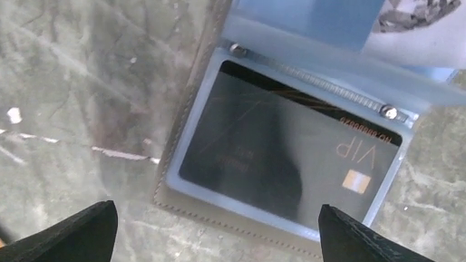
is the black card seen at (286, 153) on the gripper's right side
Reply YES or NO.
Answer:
YES
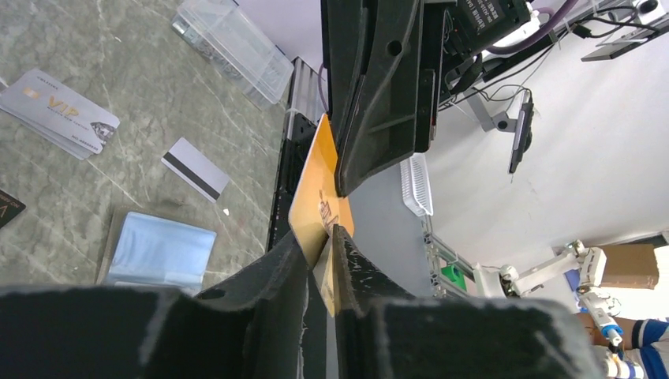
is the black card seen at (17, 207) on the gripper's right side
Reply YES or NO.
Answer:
NO
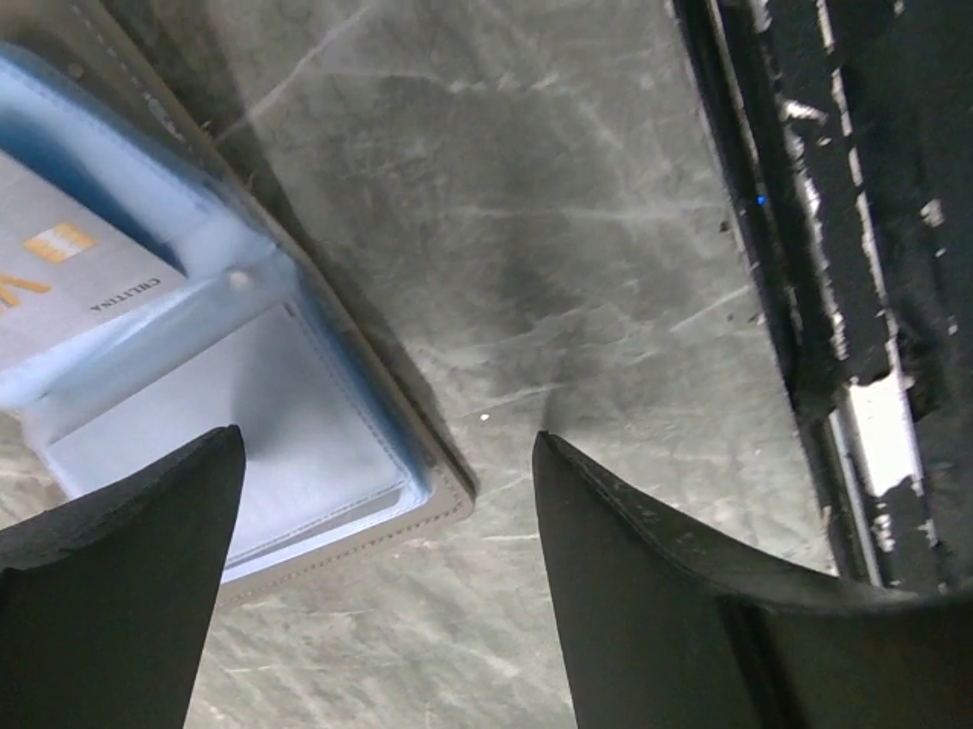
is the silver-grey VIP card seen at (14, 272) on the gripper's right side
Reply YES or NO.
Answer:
NO
